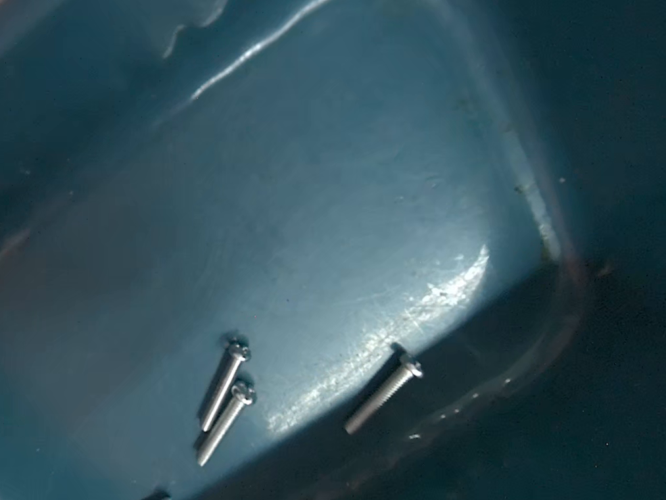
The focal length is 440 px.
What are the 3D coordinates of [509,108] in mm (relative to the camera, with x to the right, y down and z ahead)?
(48, -37, 146)

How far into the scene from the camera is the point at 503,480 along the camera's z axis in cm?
15.8

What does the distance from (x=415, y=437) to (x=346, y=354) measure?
43 millimetres

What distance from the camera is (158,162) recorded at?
126 mm

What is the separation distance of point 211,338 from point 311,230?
0.047 m

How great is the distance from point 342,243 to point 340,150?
1.04 inches

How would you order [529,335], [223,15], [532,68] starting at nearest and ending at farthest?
1. [223,15]
2. [532,68]
3. [529,335]

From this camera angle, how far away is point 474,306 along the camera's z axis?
0.160 m

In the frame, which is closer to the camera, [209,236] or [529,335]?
[209,236]

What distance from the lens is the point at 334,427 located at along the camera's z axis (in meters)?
0.160

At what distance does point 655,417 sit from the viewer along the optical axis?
5.64 inches

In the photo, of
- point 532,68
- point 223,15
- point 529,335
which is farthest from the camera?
point 529,335

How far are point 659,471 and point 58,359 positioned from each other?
180 millimetres

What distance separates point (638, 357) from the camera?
15.3cm

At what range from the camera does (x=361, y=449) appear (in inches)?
6.46

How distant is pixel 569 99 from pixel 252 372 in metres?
0.117

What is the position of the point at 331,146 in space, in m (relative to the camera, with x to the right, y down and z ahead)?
(-0.002, -0.028, 0.137)

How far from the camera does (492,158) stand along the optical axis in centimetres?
14.9

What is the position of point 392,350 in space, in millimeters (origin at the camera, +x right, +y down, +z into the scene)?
(19, 33, 158)

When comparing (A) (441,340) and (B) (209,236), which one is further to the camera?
(A) (441,340)

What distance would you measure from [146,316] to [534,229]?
0.127 m

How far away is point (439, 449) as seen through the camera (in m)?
0.169

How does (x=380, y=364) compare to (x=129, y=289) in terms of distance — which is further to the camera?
(x=380, y=364)
